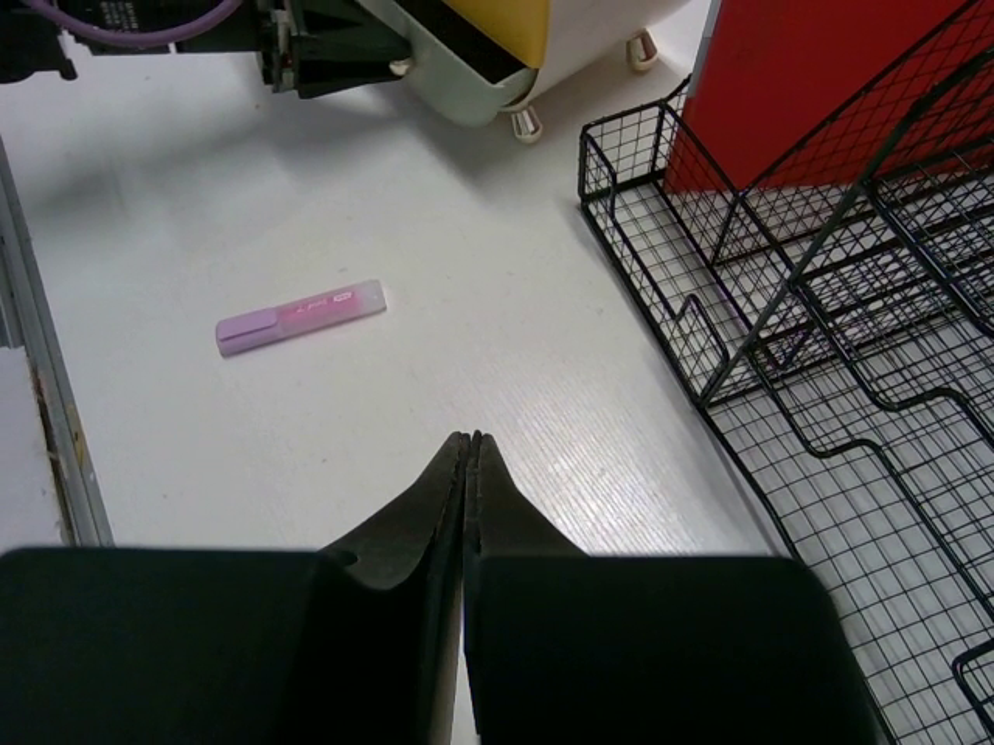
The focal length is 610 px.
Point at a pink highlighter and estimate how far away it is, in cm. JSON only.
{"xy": [253, 329], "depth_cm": 41.3}
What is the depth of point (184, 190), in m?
0.490
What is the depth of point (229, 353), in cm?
41.9
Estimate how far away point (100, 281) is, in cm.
45.6
